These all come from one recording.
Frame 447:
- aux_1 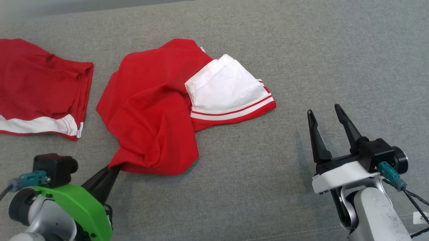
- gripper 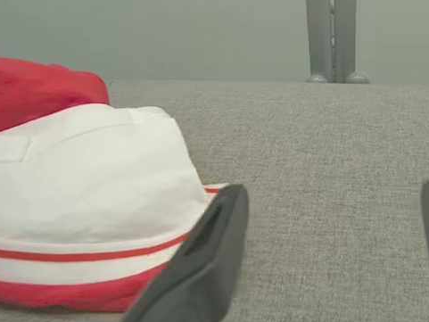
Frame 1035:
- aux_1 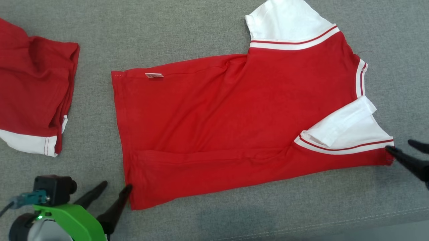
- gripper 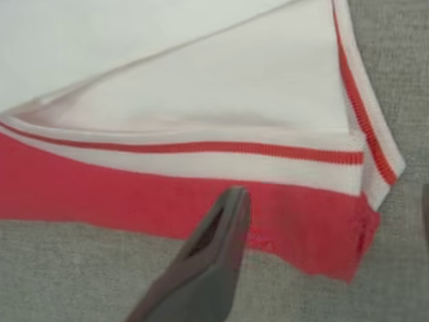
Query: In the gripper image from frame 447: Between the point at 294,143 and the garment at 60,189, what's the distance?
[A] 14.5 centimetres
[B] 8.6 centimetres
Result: A
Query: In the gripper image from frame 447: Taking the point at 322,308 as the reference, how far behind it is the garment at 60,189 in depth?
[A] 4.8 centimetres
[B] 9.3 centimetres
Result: A
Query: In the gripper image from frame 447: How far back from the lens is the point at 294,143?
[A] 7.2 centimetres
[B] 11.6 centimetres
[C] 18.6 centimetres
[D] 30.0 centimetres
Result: D
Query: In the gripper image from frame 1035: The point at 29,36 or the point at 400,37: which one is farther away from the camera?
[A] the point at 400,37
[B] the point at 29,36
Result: B
